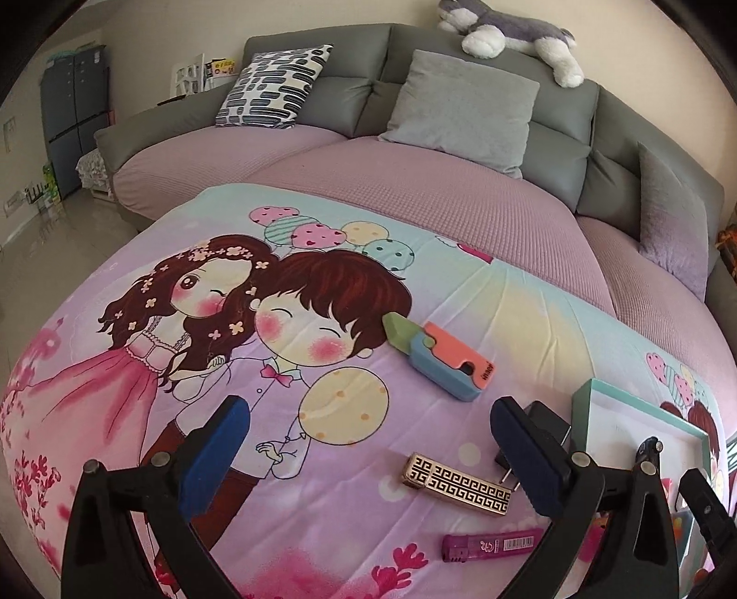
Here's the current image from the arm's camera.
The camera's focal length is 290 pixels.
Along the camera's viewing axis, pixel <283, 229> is 332 millimeters out.
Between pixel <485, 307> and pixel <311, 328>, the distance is 176 millimeters.
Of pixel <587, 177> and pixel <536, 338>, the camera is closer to pixel <536, 338>.
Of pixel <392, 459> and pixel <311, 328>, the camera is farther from pixel <311, 328>.
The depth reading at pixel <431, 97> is 637 millimeters.
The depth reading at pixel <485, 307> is 278 millimeters.
